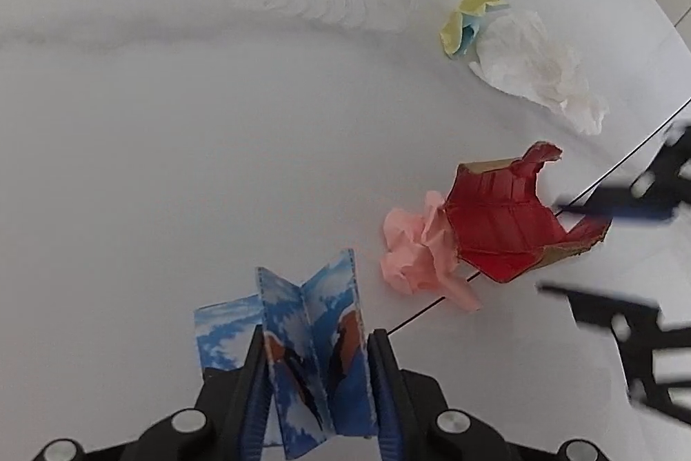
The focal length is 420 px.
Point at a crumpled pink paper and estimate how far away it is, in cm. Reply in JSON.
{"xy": [419, 253], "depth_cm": 17.9}
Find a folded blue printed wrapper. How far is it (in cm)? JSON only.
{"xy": [309, 345], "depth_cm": 11.2}
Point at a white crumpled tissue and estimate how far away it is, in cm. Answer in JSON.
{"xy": [532, 66], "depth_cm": 24.5}
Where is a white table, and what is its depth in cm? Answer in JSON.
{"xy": [49, 207], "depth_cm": 18.0}
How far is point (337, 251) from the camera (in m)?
0.193
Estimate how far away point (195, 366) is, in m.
0.166
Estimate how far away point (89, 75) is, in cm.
21.0
